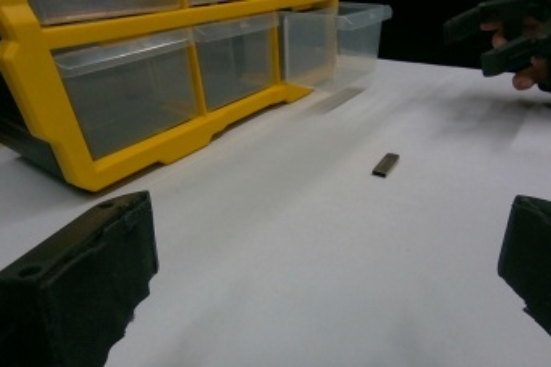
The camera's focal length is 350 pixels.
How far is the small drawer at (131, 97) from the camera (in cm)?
27.6
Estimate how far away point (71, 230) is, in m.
0.072
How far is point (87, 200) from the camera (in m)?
0.271
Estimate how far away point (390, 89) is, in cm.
48.4
